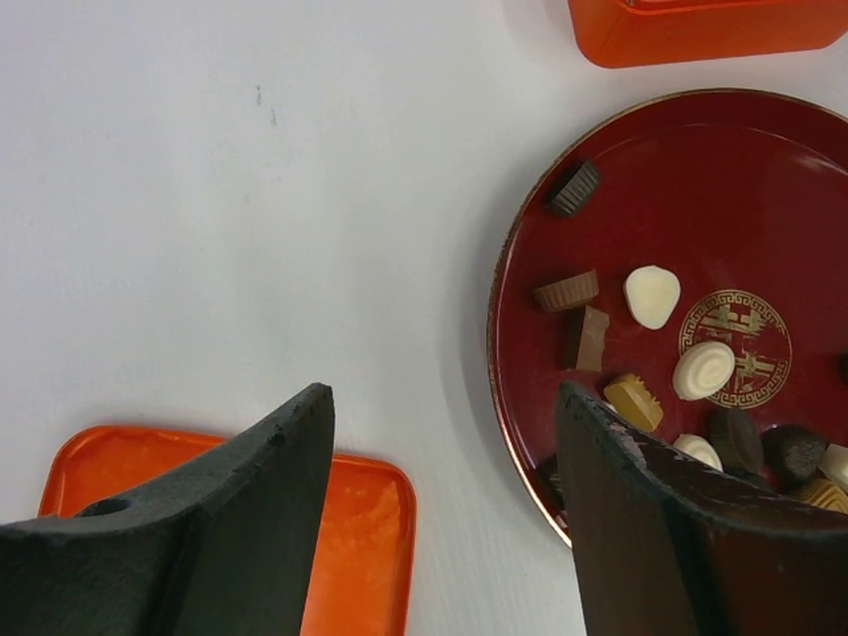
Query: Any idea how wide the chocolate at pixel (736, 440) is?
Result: Looks like 25 millimeters.
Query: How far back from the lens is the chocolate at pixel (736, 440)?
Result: That's 310 millimeters.
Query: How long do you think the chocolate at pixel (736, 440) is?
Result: 36 millimeters, roughly.
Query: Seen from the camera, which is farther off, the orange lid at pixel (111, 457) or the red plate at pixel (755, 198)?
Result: The red plate is further away.
